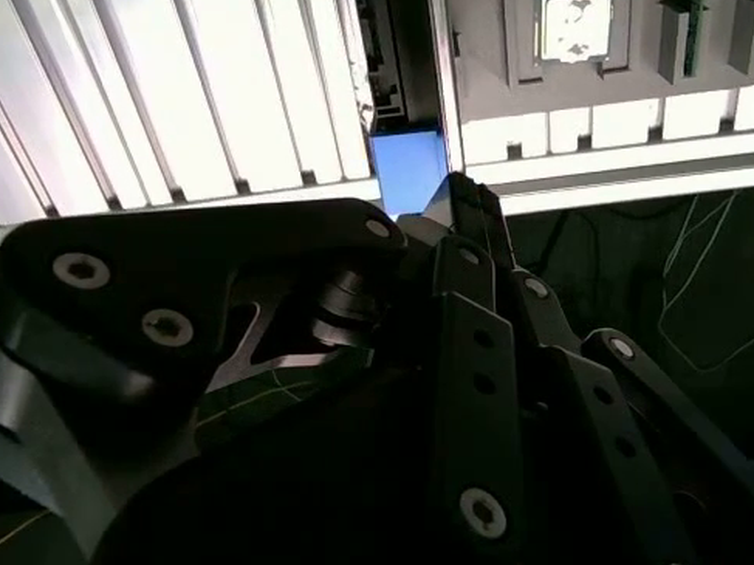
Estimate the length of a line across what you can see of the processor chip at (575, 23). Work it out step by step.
Actual size ≈ 3.4 cm
Endpoints: (541, 23), (611, 25)
Apparent size = √((611 − 541)² + (25 − 23)²) = 70 px
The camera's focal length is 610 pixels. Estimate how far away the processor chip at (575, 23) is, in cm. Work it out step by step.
Distance = focal length × actual size ÷ apparent size = 610 × 3.4 ÷ 70 = 29.6 cm
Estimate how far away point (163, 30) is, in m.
0.310
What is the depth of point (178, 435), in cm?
7.5
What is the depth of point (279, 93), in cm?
33.0
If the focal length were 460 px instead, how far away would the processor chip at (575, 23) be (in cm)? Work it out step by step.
Distance = focal length × actual size ÷ apparent size = 460 × 3.4 ÷ 70 = 22.3 cm
